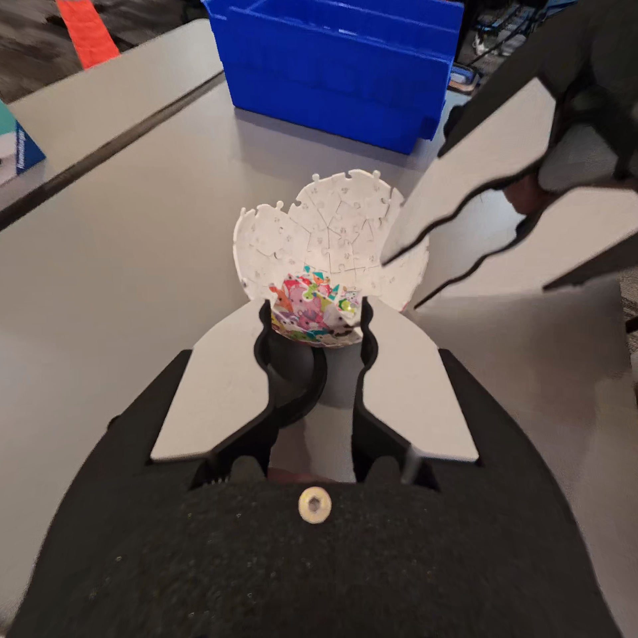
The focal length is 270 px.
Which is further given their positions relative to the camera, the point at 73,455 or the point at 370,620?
the point at 73,455

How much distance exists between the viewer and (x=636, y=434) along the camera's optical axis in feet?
0.692

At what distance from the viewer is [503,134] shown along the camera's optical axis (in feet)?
0.366

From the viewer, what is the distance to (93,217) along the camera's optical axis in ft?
0.882

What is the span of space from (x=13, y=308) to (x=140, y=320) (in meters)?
0.100

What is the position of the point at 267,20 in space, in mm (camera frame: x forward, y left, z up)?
(288, 56, 321)

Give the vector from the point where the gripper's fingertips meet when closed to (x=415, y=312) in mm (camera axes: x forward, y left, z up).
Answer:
(104, -90, -3)

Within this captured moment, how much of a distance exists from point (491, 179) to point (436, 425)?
0.111 m

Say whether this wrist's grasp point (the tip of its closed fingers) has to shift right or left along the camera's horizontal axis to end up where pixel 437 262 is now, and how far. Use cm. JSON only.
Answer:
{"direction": "right", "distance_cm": 12.4}

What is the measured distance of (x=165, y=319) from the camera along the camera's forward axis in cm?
22.3

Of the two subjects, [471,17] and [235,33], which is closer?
[235,33]

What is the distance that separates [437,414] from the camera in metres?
0.070

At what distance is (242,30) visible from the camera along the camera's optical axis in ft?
0.992

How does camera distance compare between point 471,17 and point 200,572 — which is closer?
point 200,572

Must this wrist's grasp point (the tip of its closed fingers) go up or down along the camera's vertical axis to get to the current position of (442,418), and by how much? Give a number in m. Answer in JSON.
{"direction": "down", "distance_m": 0.035}

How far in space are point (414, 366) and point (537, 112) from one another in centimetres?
11.4

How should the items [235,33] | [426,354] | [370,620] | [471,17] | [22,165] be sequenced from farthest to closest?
[471,17] > [235,33] > [22,165] > [426,354] > [370,620]

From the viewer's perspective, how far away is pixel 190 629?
0.036m

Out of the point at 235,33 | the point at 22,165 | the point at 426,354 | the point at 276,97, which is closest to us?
the point at 426,354

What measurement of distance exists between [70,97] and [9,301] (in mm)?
331

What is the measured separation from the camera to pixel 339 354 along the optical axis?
0.222m

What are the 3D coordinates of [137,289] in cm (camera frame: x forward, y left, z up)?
(23.5, 15.9, 2.6)

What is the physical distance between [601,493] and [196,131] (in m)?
0.541

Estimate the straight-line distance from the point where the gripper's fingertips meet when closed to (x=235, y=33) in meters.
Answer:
0.370

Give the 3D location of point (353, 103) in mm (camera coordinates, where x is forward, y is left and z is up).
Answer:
(336, -43, 270)

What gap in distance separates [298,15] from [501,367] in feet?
1.928

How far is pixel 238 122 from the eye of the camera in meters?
0.370
